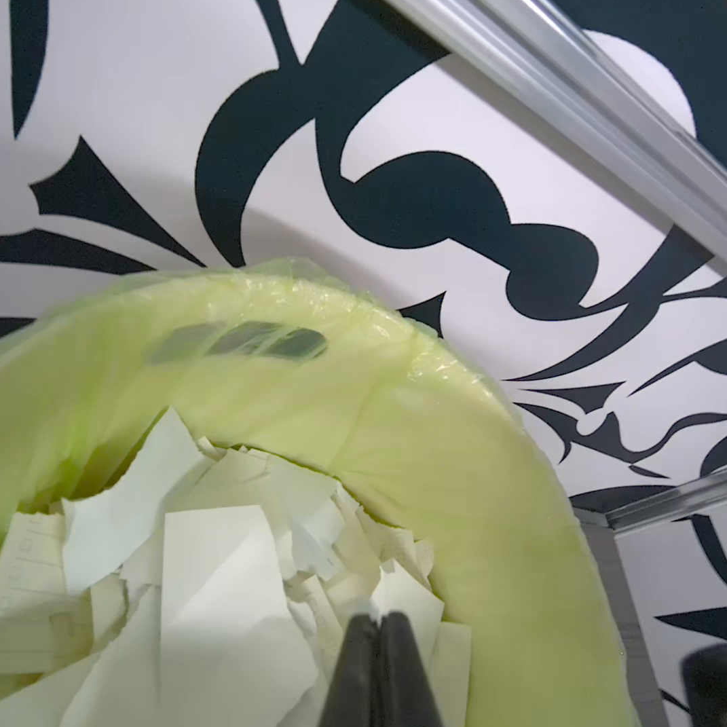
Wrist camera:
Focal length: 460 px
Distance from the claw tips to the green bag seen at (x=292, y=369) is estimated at 15 cm.
